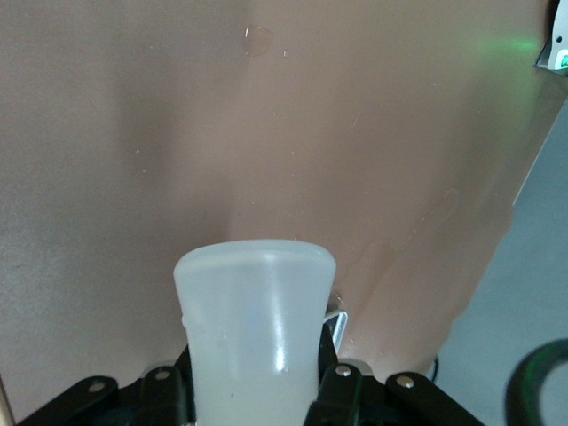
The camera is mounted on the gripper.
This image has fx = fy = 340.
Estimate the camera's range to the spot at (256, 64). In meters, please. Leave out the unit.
0.240
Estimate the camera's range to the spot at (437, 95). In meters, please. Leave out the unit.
0.378
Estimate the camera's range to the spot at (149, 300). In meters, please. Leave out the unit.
0.279
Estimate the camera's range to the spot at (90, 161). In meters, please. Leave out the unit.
0.207
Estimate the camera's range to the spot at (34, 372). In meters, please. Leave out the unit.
0.249
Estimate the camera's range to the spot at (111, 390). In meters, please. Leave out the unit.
0.109
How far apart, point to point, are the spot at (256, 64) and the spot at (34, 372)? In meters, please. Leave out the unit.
0.274
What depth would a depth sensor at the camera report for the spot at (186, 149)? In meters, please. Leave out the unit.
0.239
